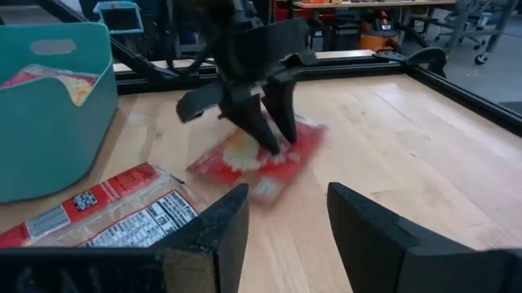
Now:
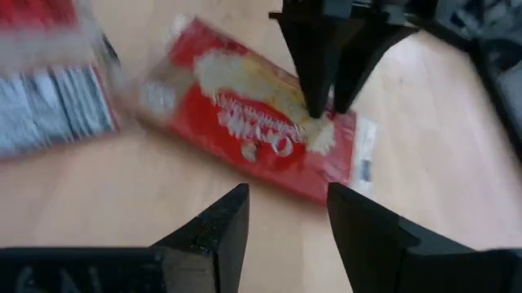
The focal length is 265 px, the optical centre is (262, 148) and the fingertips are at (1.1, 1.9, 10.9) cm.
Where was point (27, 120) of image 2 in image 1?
[156, 228]
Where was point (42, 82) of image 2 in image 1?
[156, 208]
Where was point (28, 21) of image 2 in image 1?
[138, 185]
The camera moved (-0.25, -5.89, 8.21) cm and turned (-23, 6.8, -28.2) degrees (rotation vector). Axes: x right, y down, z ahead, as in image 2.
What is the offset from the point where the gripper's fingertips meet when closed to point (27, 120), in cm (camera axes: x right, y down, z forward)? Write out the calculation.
Same point in image 1: (156, 228)
Lens distortion: small
Without the rotation = (156, 228) rotated by (23, -6.8, 28.2) degrees = (118, 54)
Shift in x = 118 - 27 = 91 px
Pixels from centre = 118 - 262 = -144 px
Depth = (focal length * move right - pixels from centre * move ahead) / shift = (265 * (-0.25) - (-144) * 8.21) / 91 = (-66.25 - (-1182.24)) / 91 = 1115.99 / 91 = 12.3 cm
Right of the camera: about -11.1 cm
Down from the camera: about -1.3 cm
Offset = (right, down, depth) - fingertips = (-11.1, -1.3, 12.3) - (1.1, 1.9, 10.9) = (-12.2, -3.2, 1.4) cm
Would the fingertips close on that exact spot? no
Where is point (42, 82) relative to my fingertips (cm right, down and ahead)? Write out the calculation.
Same point in image 1: (156, 208)
Lens distortion: small
Without the rotation = (156, 208) rotated by (23, -6.8, 28.2) degrees = (124, 33)
Shift in x = 124 - 42 = 82 px
Pixels from centre = 124 - 262 = -138 px
Depth = (focal length * move right - pixels from centre * move ahead) / shift = (265 * (-0.25) - (-138) * 8.21) / 82 = (-66.25 - (-1132.98)) / 82 = 1066.73 / 82 = 13.0 cm
Right of the camera = (x - centre x) * depth / focal length = (42 - 262) * 13.0 / 265 = -10.8 cm
Down from the camera = (y - centre y) * depth / focal length = (82 - 148) * 13.0 / 265 = -3.2 cm
Offset = (right, down, depth) - fingertips = (-10.8, -3.2, 13.0) - (1.1, 1.9, 10.9) = (-11.9, -5.1, 2.1) cm
Would the fingertips close on that exact spot? no
